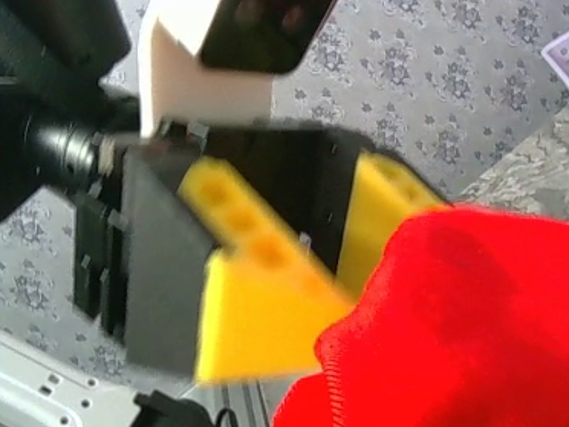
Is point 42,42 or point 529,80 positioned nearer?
point 42,42

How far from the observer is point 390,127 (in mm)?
762

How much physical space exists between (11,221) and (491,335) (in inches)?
28.64

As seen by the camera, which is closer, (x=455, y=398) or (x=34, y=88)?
(x=455, y=398)

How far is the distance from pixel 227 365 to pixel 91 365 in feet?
2.29

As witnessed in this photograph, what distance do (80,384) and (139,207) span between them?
35.3cm

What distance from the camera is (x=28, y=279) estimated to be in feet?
2.43

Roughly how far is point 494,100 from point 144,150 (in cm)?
70.0

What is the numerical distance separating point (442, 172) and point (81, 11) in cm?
63.4

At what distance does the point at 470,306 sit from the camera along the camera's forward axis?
78 mm

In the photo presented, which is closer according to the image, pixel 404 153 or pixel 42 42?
pixel 42 42

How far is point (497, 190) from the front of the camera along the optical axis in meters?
0.67

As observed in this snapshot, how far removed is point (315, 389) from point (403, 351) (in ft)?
0.04

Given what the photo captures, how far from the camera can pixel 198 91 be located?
0.20 m

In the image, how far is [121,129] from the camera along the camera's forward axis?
23.3cm

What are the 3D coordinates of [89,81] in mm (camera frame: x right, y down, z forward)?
(-72, -49, 234)

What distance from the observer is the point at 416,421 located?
2.49 inches

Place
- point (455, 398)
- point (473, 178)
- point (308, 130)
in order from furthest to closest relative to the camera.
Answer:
point (473, 178) → point (308, 130) → point (455, 398)

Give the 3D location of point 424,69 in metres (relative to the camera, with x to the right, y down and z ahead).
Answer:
(0.177, -0.181, 0.749)

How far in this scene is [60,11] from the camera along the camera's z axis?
21.9 cm

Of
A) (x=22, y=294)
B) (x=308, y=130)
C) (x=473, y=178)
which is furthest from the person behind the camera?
(x=473, y=178)

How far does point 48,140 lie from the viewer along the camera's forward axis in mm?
248

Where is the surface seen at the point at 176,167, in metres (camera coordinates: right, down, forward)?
(-0.027, -0.012, 0.159)
